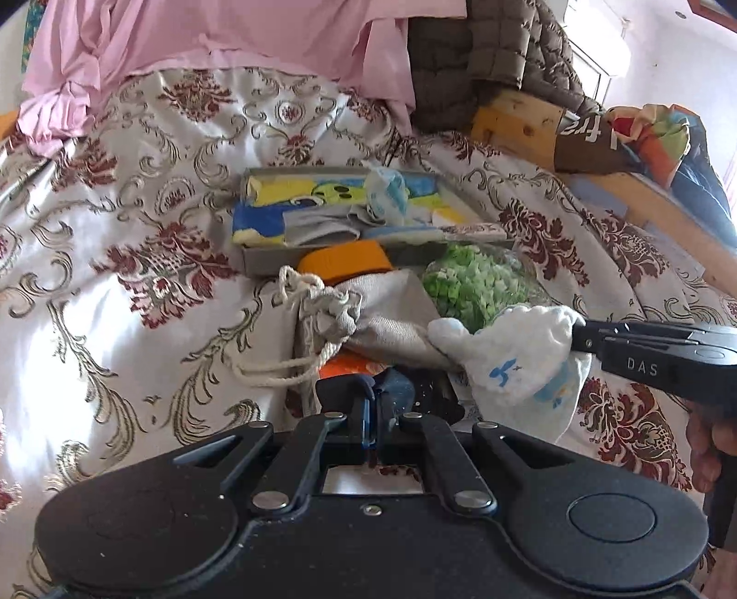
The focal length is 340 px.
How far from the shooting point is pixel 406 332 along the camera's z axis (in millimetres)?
247

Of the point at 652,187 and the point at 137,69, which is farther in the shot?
the point at 137,69

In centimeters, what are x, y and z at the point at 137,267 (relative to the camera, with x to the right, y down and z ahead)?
(-21.8, -4.7, 26.2)

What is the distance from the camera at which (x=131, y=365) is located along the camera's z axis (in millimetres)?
217

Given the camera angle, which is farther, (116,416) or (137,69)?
(137,69)

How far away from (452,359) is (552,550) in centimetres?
21.4

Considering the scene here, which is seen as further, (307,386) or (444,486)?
(307,386)

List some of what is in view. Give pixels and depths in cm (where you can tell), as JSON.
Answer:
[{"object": "dark blue cloth", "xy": [435, 396]}, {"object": "white cloth", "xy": [511, 355], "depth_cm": 21.2}, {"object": "orange roll", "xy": [343, 262], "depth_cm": 34.1}, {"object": "brown quilted jacket", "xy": [484, 46], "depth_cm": 59.5}, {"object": "floral bedspread", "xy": [137, 230], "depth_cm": 34.4}, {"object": "grey drawstring bag", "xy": [382, 317]}]

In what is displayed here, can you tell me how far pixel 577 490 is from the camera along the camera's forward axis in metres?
0.056

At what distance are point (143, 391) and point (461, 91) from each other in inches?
34.90

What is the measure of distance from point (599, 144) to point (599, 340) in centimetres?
55.5

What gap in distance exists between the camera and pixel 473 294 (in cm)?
32.6

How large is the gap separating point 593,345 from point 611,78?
2521 mm

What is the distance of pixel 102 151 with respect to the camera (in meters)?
0.385

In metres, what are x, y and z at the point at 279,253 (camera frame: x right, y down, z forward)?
(-0.098, -0.068, 0.350)

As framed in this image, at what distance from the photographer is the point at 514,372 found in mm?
207

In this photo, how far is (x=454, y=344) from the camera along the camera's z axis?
0.806ft

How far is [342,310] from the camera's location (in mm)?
217
